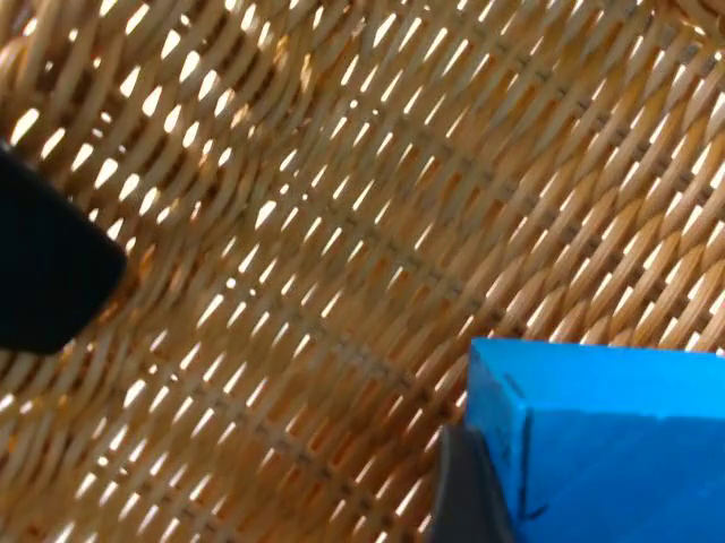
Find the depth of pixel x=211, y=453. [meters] 0.152 meters.
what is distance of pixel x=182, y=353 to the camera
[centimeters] 15.2 centimeters.
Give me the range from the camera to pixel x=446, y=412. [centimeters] 15.5 centimeters.
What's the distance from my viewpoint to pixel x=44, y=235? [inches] 4.2 inches.
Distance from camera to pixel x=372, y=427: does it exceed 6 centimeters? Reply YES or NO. YES.
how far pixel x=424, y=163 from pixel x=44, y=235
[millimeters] 81 millimeters.
